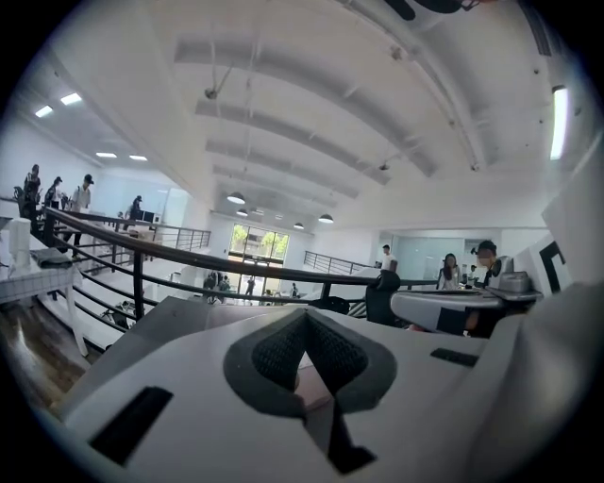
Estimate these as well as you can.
Q: At what distance from the camera does pixel column 260, row 182 appear? A rough figure will do.
A: 5.2 m
Q: How far away from the viewer does the railing at column 189, row 258 sit? A rough figure will do. Answer "skip" if you can't see it.
A: 0.7 m
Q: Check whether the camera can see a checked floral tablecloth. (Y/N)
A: N
